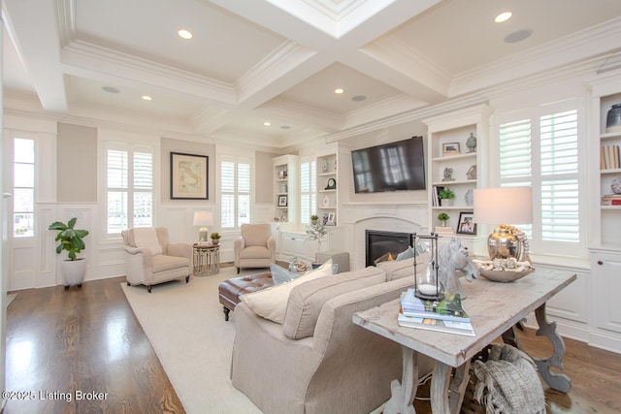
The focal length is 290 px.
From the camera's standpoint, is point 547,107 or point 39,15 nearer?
point 39,15

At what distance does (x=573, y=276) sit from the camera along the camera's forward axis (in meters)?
2.11

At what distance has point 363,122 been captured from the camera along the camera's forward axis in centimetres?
506

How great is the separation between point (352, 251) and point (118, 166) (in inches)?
178

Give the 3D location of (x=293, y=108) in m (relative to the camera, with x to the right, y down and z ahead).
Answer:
(-0.28, -1.61, 4.73)

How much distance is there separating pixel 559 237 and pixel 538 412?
227 centimetres

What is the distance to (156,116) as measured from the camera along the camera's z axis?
546 centimetres

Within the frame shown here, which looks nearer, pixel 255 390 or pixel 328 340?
pixel 328 340

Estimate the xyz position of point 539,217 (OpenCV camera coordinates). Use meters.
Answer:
(2.57, 0.12, 3.28)

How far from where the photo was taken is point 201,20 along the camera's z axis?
8.63 feet

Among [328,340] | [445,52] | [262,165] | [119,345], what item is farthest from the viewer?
[262,165]

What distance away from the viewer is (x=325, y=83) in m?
3.96

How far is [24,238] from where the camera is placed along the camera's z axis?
14.6ft

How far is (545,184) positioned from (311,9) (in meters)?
3.04

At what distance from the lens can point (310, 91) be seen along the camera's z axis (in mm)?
4230

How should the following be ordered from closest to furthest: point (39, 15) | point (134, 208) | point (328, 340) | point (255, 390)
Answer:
point (328, 340), point (255, 390), point (39, 15), point (134, 208)

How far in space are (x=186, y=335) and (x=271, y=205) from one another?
458 cm

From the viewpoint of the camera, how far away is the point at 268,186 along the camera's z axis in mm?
7211

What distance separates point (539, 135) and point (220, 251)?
5.76 m

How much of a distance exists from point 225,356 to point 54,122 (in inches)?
188

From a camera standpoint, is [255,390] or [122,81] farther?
[122,81]

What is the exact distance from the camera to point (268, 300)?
1.76 meters

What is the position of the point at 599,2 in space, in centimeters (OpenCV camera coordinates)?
(239, -169, 241)
